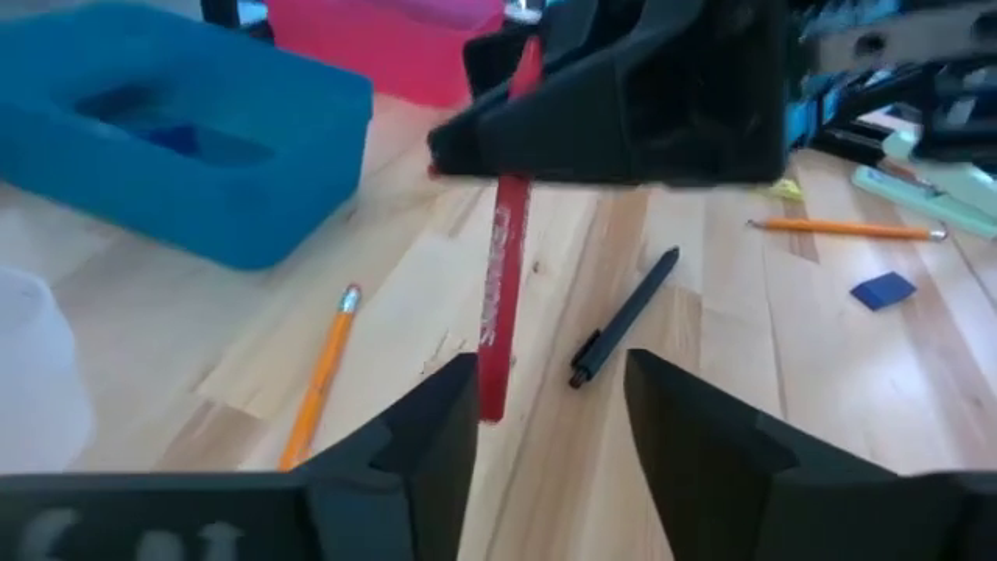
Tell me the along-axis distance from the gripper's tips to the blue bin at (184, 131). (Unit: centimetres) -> roughly 23 centimetres
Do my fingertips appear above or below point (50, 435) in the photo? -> above
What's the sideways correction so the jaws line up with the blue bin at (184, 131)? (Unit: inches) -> left: 8 inches
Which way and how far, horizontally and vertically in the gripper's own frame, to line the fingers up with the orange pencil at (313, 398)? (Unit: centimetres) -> left: 9 centimetres; down: 6 centimetres
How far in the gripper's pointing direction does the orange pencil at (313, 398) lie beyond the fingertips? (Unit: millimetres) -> roughly 86 millimetres
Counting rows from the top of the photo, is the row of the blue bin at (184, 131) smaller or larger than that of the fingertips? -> smaller
